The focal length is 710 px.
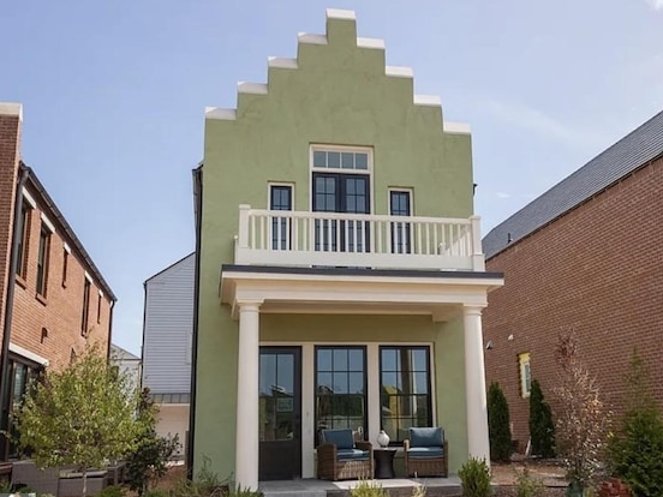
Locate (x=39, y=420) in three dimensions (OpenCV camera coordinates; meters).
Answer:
(-4.32, 2.54, 10.40)

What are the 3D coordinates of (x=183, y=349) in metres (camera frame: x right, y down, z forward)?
(-5.67, 3.88, 26.94)

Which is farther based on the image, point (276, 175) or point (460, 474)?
point (276, 175)

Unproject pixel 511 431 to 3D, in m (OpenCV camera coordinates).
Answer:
(4.85, 4.95, 19.00)

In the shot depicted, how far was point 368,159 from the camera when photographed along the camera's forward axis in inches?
579

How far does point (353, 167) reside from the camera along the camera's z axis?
47.9ft

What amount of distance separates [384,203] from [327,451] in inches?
202

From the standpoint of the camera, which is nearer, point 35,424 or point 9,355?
point 35,424

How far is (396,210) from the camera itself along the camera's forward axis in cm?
1461

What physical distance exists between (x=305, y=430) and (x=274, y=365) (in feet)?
4.43

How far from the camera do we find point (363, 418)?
13432mm

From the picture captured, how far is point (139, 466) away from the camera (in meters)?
12.5

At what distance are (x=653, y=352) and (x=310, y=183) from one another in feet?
24.3

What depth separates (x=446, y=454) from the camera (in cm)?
1242

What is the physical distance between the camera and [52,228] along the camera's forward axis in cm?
1671

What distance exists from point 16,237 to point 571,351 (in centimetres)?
982

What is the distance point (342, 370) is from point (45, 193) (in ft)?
24.0

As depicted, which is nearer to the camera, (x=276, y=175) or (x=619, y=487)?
(x=619, y=487)

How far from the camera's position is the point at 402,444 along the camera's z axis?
13.2 meters

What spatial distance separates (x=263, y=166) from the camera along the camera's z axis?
554 inches

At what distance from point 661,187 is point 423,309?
5.13 meters
